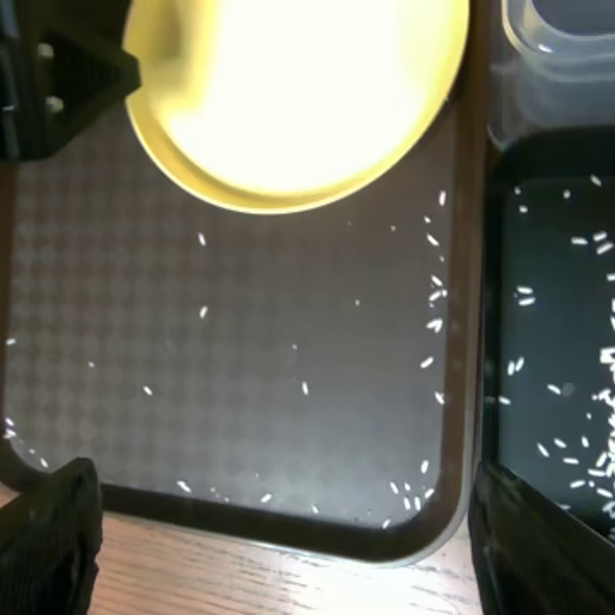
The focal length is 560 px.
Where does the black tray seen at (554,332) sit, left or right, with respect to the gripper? Right
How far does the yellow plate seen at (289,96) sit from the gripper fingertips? 9.9 inches
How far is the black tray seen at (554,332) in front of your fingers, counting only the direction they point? 6.2 inches
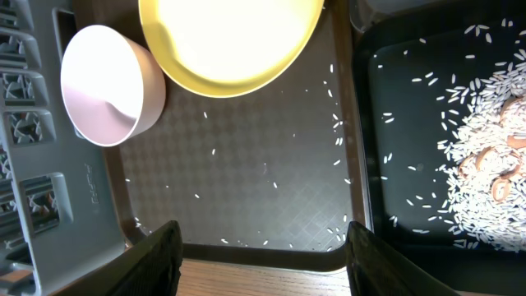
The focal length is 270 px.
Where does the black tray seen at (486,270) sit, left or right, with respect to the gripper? Right
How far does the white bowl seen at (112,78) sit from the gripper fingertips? 12.0 inches
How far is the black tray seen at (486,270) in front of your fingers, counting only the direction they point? 2.7 inches
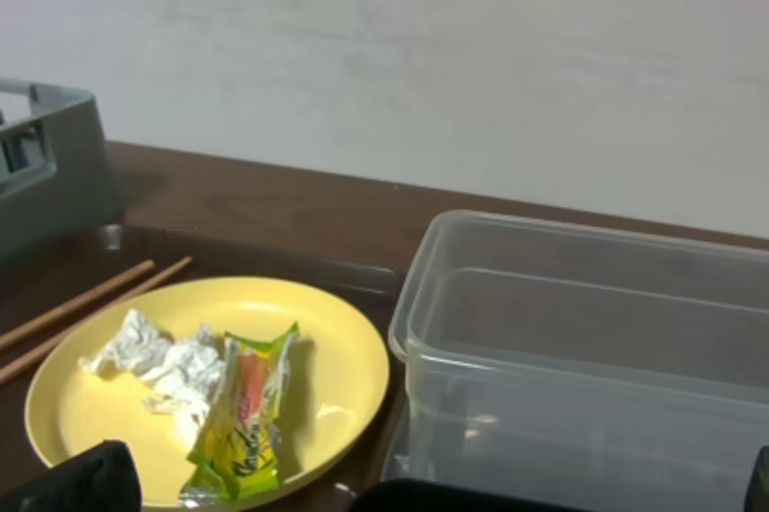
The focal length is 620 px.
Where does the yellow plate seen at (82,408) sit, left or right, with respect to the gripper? Left
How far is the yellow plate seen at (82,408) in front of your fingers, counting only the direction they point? 7.6 inches
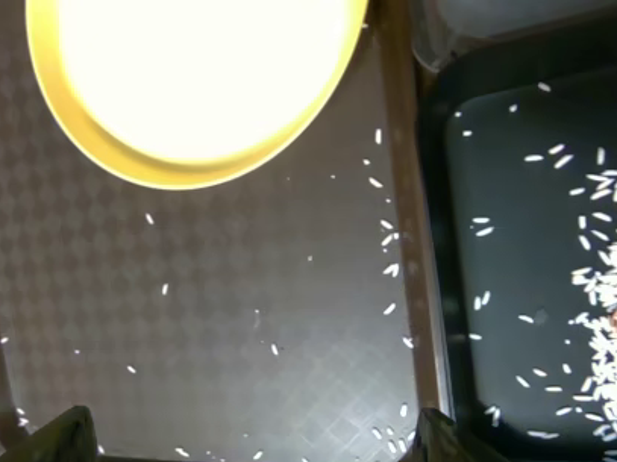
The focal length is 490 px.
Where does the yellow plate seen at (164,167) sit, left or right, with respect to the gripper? Left
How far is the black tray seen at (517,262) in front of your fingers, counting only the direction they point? 4.9 inches
